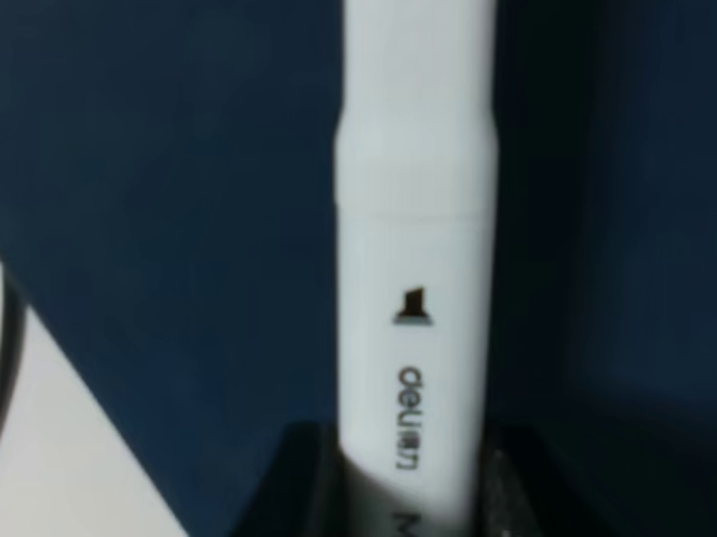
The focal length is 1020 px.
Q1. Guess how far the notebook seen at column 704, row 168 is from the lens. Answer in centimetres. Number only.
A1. 13.0

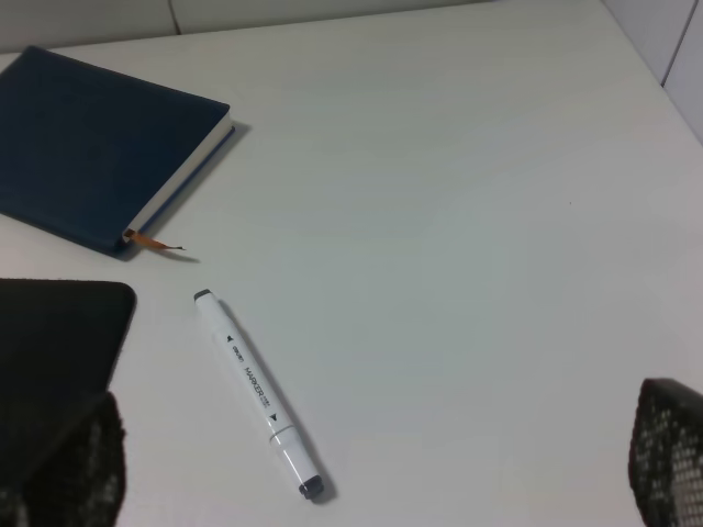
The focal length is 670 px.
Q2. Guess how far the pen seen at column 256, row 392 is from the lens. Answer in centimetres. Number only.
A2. 38.7

